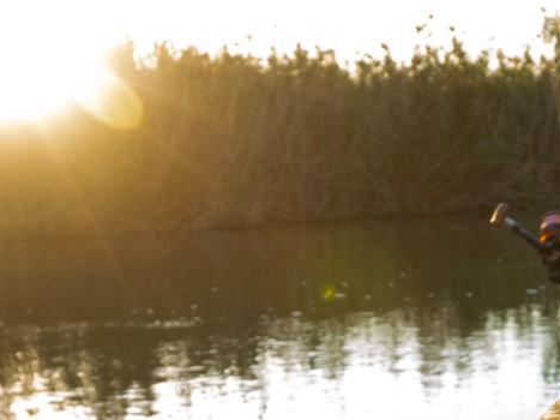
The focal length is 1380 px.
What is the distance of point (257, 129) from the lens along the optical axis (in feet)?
56.5

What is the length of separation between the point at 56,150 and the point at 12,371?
365 inches

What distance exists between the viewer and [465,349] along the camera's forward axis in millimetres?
7598

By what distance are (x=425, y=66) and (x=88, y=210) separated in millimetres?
4904

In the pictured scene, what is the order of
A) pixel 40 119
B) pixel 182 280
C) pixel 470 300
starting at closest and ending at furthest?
pixel 470 300 < pixel 182 280 < pixel 40 119

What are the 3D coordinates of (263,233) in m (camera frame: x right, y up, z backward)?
(-0.17, -0.28, -16.56)

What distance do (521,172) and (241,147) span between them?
12.4 feet

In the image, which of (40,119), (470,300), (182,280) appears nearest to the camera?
(470,300)

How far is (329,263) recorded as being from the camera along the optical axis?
12.8 meters

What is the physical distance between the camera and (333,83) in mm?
17975

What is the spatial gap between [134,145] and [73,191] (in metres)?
0.90

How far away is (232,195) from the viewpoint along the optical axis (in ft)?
57.3

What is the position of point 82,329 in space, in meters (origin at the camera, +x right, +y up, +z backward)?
(-1.27, -0.78, -9.26)

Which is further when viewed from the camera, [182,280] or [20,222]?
[20,222]

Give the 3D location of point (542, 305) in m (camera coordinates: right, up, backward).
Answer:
(1.80, -0.65, -9.28)

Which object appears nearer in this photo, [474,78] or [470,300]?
[470,300]

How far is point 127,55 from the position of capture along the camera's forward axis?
17134 millimetres

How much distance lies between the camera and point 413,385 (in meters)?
6.65

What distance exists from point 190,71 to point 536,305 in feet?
28.7

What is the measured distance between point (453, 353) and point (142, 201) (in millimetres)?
10118

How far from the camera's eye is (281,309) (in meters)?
9.81

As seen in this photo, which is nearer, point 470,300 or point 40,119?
point 470,300

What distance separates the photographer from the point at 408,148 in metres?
18.6
